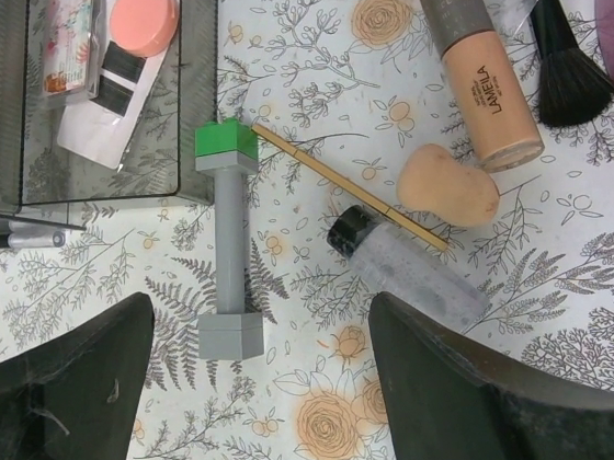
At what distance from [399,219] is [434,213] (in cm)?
2.9

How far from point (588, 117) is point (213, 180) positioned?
0.23 m

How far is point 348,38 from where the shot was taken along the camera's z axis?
0.32 metres

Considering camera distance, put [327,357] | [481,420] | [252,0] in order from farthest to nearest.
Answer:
[252,0]
[327,357]
[481,420]

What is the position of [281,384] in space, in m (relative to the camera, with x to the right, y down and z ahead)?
(-0.017, 0.103, 0.310)

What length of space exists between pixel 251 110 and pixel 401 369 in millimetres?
261

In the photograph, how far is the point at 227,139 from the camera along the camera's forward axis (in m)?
0.31

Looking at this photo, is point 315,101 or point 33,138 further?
point 33,138

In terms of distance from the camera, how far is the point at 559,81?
0.867 ft

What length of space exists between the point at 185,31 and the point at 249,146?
8.8 centimetres

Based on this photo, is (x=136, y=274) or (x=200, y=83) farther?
(x=136, y=274)

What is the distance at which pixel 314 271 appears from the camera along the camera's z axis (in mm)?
311

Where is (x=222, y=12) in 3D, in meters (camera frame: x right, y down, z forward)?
(-0.065, -0.165, 0.359)

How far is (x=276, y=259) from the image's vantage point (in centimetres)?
32.1

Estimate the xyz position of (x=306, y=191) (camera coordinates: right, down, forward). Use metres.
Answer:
(-0.001, -0.026, 0.319)

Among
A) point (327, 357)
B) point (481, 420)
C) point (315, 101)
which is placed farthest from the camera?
point (315, 101)

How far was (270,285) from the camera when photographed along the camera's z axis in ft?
1.05

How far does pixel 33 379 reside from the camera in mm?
76

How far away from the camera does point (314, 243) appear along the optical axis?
0.31 metres

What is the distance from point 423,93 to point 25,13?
0.31 meters

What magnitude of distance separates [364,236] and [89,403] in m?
0.20

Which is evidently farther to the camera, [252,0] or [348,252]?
[252,0]

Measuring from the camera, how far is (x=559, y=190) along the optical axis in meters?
0.27
